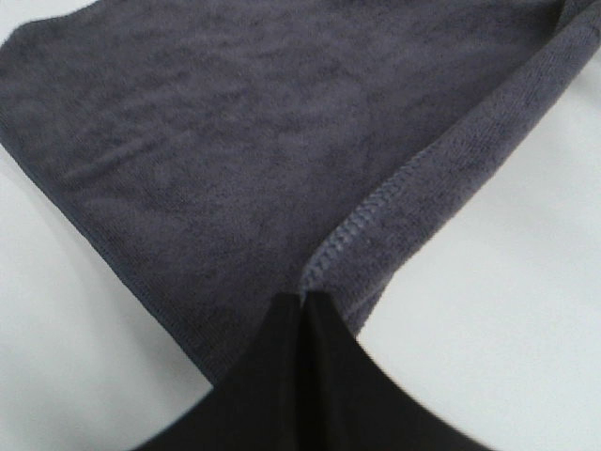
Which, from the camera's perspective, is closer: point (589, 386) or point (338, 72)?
point (589, 386)

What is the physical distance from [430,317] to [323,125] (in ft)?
0.400

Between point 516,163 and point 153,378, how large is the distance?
0.221 metres

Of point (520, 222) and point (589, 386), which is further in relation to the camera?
point (520, 222)

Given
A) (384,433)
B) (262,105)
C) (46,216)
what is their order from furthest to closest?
(262,105), (46,216), (384,433)

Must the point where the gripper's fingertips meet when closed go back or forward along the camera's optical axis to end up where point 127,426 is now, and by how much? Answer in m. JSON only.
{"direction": "forward", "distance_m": 0.071}

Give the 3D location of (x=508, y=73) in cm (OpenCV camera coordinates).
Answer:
(13.4, -8.4, 29.8)

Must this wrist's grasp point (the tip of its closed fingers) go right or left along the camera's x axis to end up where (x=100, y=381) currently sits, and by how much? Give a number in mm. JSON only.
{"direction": "left", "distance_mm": 84}

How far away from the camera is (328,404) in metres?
0.071

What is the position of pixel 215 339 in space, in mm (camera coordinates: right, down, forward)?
(-37, 60, 209)

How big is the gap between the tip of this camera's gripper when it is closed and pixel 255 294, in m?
0.101

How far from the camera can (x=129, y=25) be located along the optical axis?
0.997 ft

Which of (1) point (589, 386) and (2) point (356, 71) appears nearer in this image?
(1) point (589, 386)

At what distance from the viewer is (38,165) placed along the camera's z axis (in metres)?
0.248

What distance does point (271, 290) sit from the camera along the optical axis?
0.724ft

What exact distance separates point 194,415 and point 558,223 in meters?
0.240

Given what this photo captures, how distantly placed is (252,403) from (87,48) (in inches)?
11.17

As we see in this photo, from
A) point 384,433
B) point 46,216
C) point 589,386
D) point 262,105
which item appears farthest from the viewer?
point 262,105

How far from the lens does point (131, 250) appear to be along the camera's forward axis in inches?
8.95

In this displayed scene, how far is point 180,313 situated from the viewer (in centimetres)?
21.4

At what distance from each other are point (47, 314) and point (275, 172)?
12.8cm

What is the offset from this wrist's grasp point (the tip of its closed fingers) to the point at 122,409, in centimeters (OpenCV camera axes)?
(-7.3, 5.3, 7.4)

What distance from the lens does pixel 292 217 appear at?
0.789 ft

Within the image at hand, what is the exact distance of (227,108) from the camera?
10.78 inches

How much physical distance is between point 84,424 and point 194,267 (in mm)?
78

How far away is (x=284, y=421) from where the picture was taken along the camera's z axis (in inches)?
2.59

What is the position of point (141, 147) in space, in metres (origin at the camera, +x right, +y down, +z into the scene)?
(-0.087, -0.032, 0.257)
